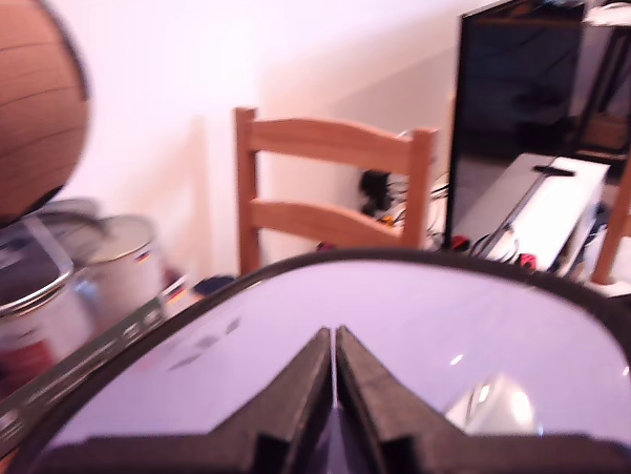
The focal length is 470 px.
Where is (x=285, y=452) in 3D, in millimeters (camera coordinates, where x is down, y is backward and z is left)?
(32, -71, 5)

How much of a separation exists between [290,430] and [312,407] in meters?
0.013

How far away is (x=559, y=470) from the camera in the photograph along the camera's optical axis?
52mm

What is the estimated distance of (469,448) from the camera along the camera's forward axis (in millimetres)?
55

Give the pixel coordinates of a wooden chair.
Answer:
(331, 190)

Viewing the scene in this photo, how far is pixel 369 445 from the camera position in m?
0.084

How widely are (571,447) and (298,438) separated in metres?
0.042

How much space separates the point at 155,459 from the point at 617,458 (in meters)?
0.052

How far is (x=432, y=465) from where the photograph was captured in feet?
0.174

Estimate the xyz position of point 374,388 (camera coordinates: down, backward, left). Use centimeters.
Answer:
(3.0, -9.5, -1.2)

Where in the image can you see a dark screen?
(509, 75)

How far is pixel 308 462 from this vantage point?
8.9 centimetres

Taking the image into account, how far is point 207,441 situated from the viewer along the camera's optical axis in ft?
0.189

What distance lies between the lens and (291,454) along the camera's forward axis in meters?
0.075

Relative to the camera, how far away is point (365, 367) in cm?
10.5
